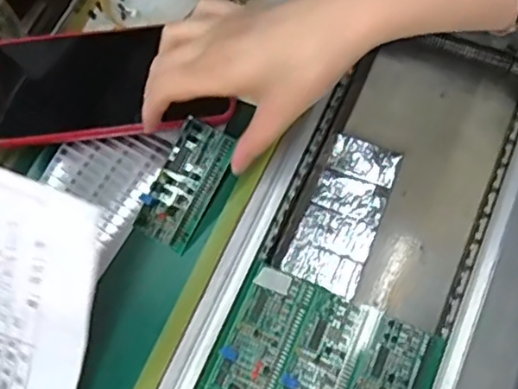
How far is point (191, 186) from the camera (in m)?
0.403
